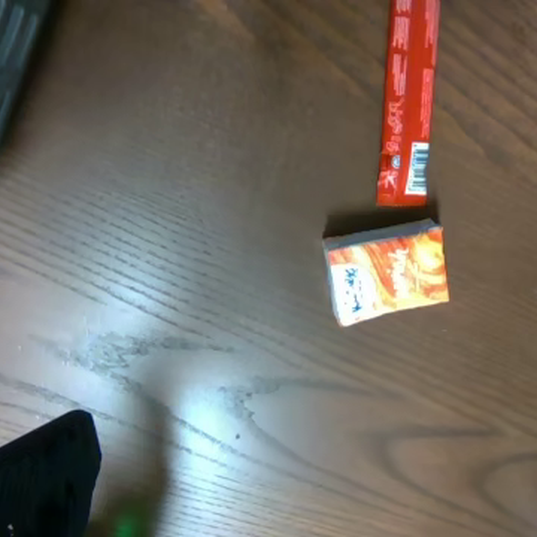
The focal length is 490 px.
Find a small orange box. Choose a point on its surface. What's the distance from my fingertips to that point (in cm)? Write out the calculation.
Where the fingertips would meet: at (320, 440), depth ≈ 9.5 cm
Small orange box: at (387, 261), depth ≈ 29.5 cm
Forward = object depth − fingertip depth = 29.5 − 9.5 = 20.0 cm
Right of the fingertips ≈ 3.8 cm
Down from the fingertips ≈ -3.8 cm
Distance = √(forward² + right² + down²) = √(20.0² + 3.8² + (-3.8)²) = 20.7 cm
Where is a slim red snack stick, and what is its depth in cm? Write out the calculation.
Pixel: (413, 32)
Opposite edges: (384, 101), (432, 104)
Size in the image = √((432 − 384)² + (104 − 101)²) = 48 px
True size ≈ 2.9 cm
Distance from the camera = focal length × true size / size in the image = 490 × 2.9 / 48 = 29.6 cm
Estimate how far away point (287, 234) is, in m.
0.311
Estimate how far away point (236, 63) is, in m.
0.278
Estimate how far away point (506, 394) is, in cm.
37.6
